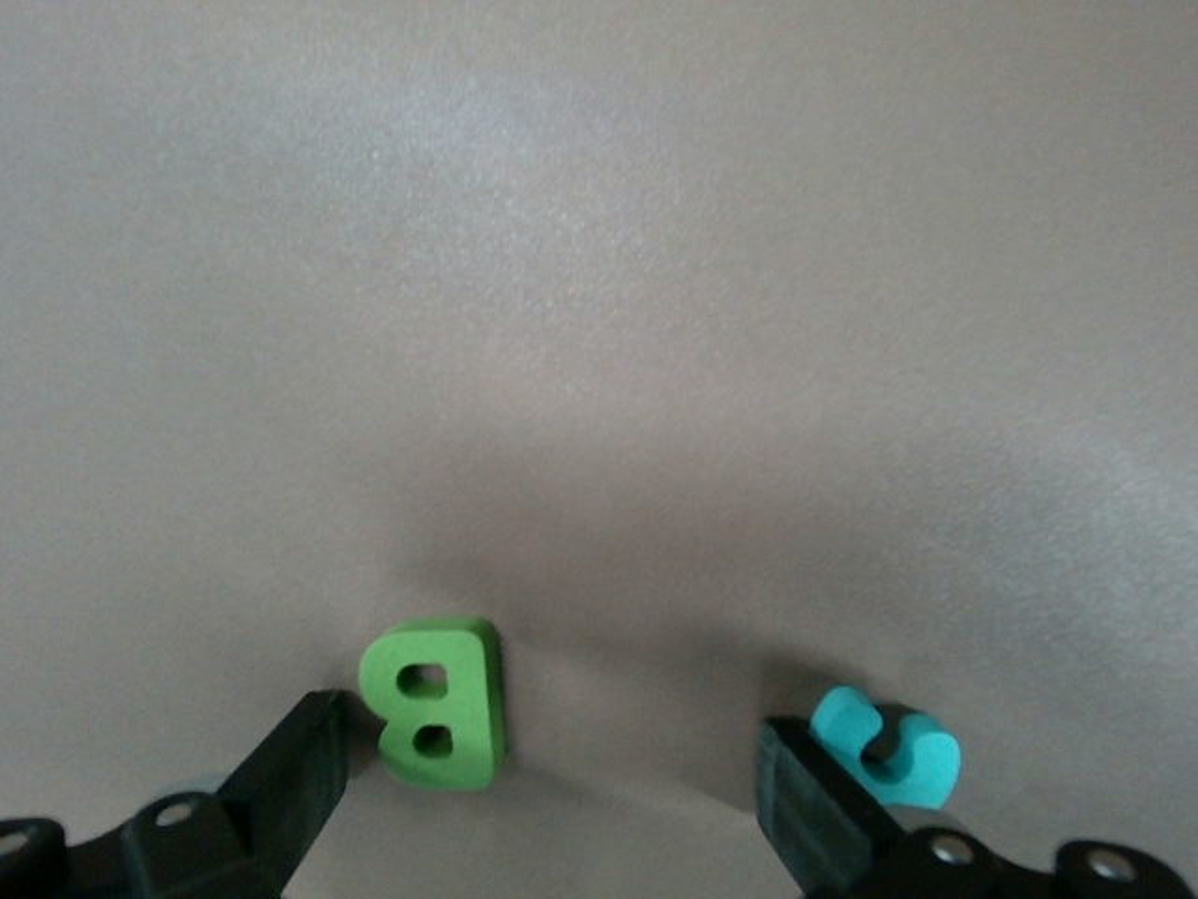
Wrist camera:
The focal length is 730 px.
- range to the small green letter @ (431, 673) (inches): 5
- breadth of the small green letter @ (431, 673) (inches): 1
